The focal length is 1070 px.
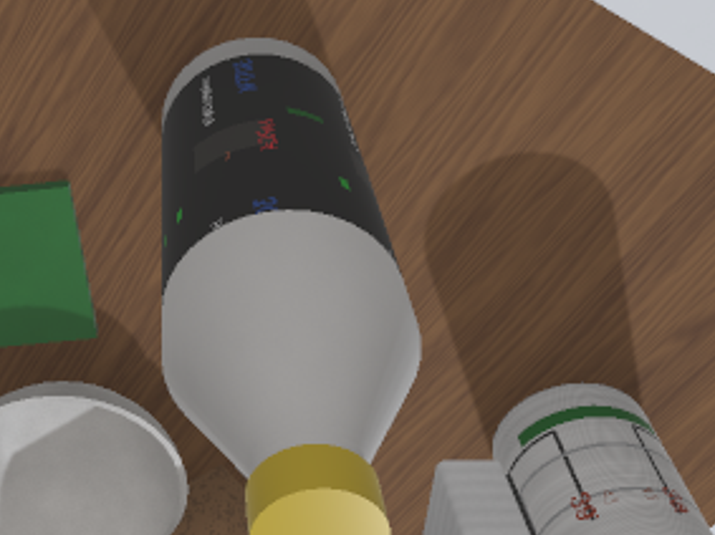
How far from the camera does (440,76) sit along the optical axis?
0.40 m

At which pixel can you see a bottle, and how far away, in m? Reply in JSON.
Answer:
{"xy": [284, 304], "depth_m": 0.260}

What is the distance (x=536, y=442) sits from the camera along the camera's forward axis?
47.1 centimetres

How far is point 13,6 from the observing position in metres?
0.36

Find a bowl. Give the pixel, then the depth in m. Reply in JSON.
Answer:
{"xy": [64, 478], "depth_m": 0.480}

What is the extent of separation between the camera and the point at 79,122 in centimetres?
38.6
